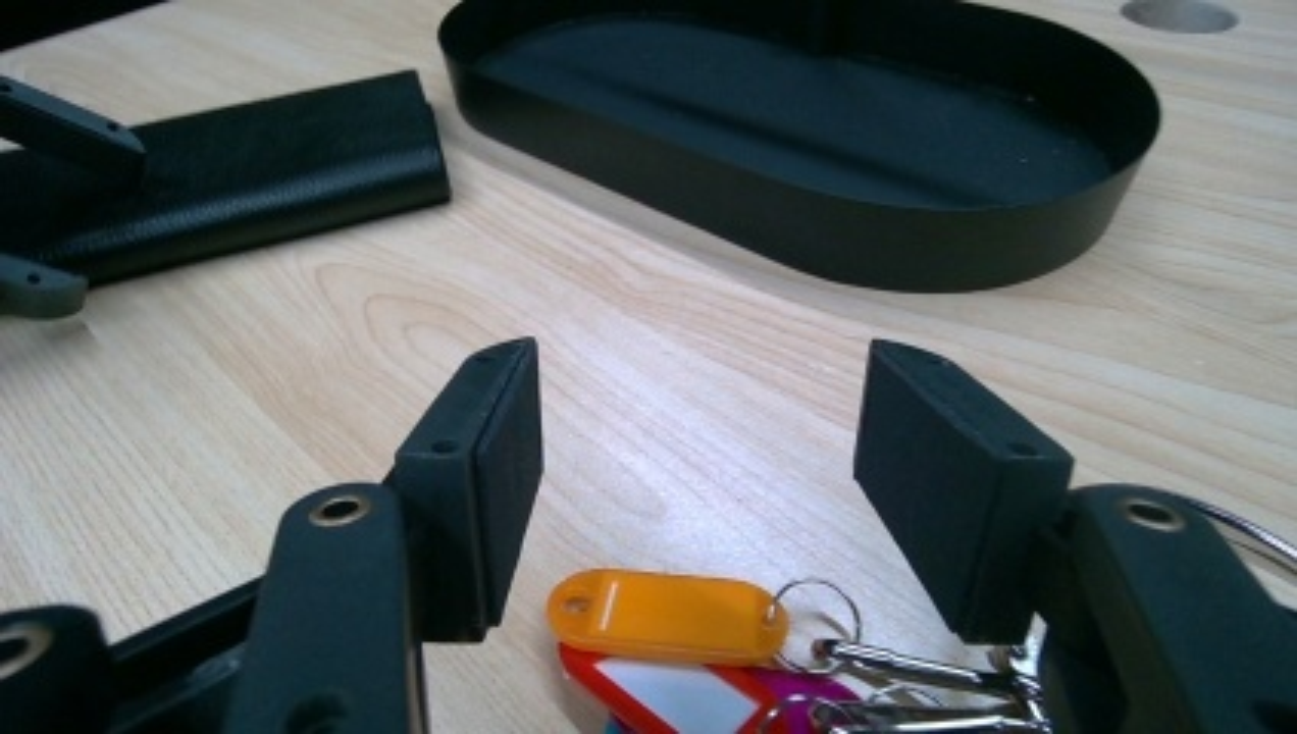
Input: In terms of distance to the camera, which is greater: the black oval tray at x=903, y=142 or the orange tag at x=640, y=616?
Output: The more distant is the black oval tray.
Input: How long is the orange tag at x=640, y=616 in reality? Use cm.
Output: around 4.7 cm
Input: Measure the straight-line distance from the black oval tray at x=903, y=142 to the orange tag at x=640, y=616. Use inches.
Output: Around 8.4 in.
